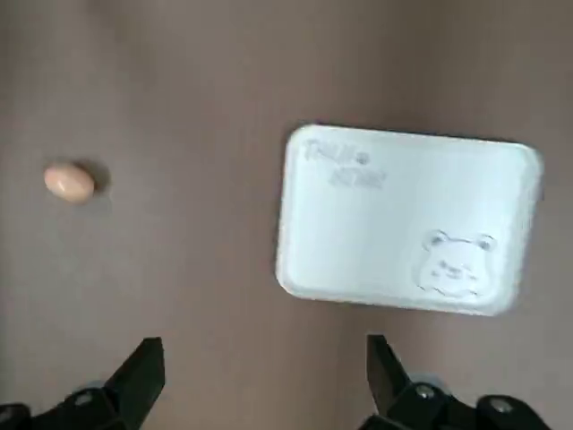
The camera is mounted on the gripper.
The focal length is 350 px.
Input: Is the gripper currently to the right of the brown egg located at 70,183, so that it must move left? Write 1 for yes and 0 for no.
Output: 1
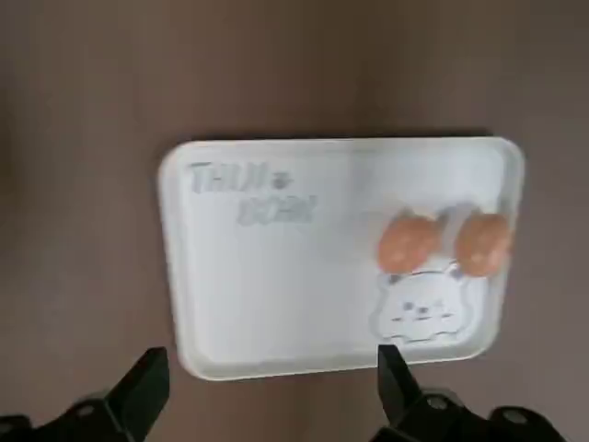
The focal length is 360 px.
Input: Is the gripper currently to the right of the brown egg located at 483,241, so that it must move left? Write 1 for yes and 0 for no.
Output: 0
